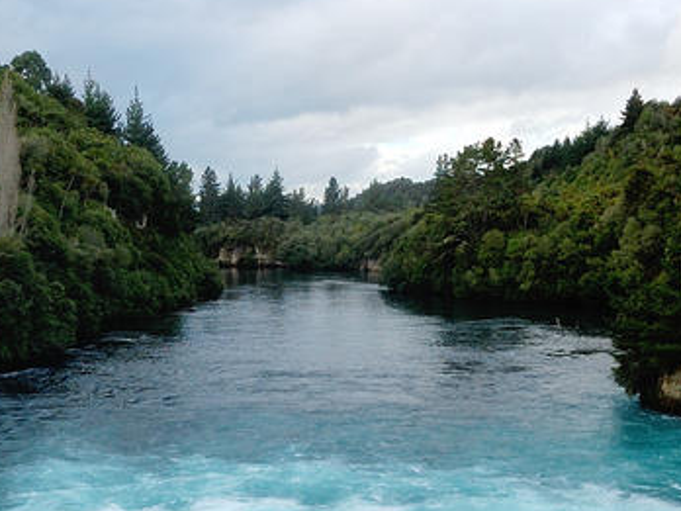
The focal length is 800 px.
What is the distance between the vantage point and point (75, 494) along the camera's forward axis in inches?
941

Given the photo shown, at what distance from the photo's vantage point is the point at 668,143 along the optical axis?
7591 centimetres

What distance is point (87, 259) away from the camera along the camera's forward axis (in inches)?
2187

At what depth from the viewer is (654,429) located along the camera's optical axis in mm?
32494

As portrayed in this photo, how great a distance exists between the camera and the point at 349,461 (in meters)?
28.3

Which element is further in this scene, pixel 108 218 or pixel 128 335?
pixel 108 218

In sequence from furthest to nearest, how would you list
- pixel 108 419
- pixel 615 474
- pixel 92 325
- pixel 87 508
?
pixel 92 325
pixel 108 419
pixel 615 474
pixel 87 508

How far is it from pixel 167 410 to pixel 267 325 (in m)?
31.7

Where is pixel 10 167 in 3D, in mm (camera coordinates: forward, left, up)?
(48275, 20447, 5432)

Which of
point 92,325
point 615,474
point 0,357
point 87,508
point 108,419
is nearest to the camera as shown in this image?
point 87,508

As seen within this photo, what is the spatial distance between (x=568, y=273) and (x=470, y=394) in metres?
45.5

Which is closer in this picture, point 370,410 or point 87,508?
point 87,508

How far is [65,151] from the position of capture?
241 ft

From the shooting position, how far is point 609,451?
97.4 feet

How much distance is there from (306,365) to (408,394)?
30.8ft

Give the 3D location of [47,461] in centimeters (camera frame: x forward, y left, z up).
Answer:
(2705, 1026, -719)

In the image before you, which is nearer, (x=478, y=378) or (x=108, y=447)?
(x=108, y=447)

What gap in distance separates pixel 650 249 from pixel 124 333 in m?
36.5

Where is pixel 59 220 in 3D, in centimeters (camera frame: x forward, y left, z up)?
(6006, 2161, 268)

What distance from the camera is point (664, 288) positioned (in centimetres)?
3427

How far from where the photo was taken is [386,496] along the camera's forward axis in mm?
24504

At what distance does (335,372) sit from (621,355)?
15397 millimetres

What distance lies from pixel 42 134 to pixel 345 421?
5259cm
